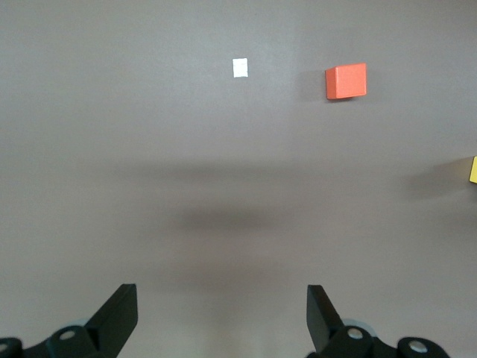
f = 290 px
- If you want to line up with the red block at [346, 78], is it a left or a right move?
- right
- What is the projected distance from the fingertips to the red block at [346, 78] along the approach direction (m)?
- 0.315 m
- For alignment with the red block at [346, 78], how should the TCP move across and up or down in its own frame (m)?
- right 0.180 m, up 0.201 m
